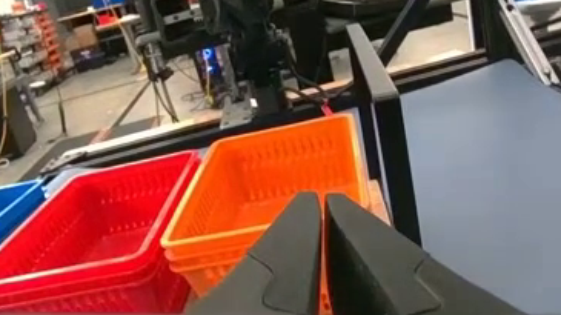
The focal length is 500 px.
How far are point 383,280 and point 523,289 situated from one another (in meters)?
0.27

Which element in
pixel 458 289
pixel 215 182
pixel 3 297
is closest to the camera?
pixel 458 289

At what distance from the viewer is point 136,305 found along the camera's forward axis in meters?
0.32

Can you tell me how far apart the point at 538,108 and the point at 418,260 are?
451 millimetres

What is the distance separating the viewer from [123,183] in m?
0.48

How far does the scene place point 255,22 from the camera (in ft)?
2.28

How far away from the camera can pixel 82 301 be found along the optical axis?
31.8 centimetres

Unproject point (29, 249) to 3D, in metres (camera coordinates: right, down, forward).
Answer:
(-0.196, 0.072, 0.392)

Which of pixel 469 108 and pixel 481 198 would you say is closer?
pixel 481 198

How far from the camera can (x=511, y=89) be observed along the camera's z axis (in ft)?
1.68

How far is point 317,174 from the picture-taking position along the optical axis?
448mm

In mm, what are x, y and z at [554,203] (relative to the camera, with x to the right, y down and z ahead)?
(191, 32, 350)

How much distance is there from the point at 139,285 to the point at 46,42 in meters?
4.28

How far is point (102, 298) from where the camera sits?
0.32 meters

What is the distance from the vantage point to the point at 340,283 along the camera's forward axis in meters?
0.09

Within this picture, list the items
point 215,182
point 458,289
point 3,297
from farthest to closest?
point 215,182
point 3,297
point 458,289

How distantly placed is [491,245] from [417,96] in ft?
0.85

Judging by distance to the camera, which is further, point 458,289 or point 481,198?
point 481,198

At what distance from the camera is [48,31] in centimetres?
404.3

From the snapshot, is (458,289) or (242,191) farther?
(242,191)

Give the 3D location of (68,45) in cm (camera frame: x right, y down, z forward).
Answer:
(-178.9, -94.6, 411.8)

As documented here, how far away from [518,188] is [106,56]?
430.9cm

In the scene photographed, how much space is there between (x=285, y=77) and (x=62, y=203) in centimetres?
41.8
